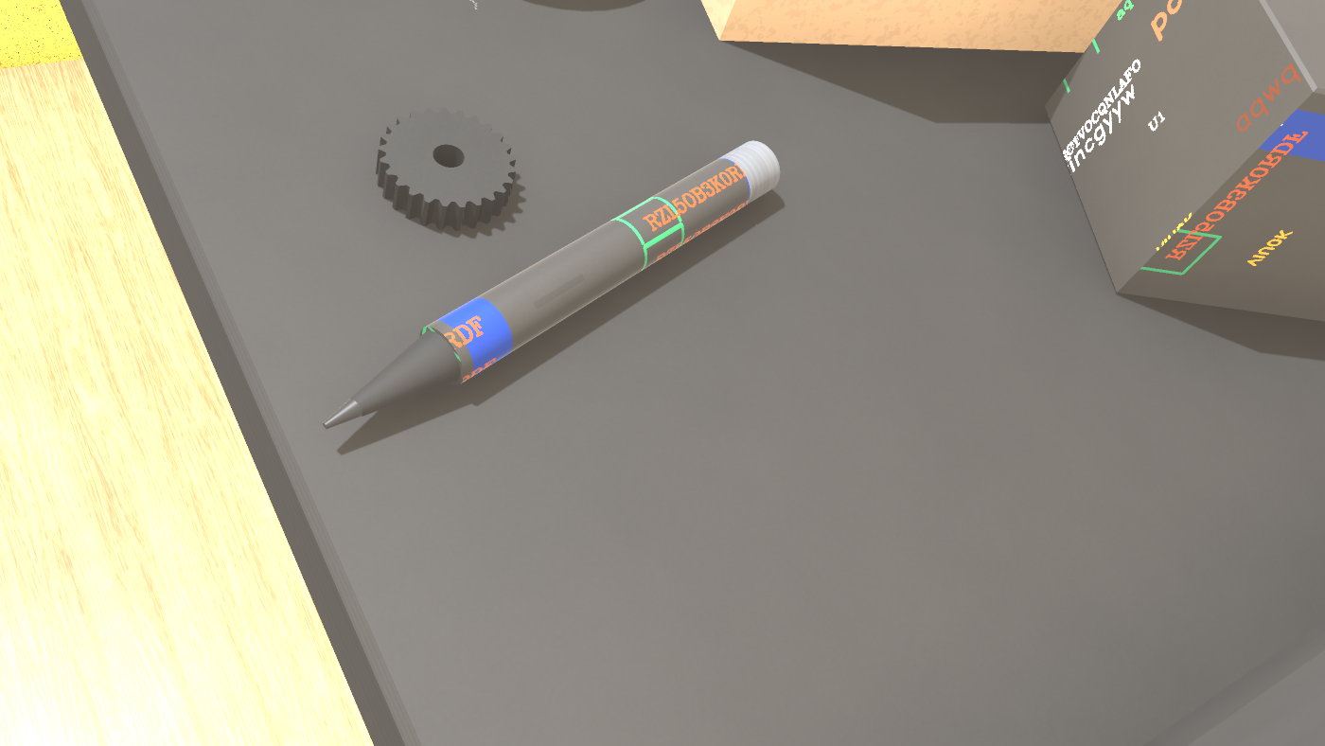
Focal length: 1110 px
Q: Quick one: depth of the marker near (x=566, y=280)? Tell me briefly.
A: About 22.8 centimetres.
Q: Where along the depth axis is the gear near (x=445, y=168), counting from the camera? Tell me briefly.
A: Its depth is about 24.3 centimetres.
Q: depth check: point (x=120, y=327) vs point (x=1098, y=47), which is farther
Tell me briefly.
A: Point (x=120, y=327) is further.
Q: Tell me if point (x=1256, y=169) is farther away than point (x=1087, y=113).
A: no
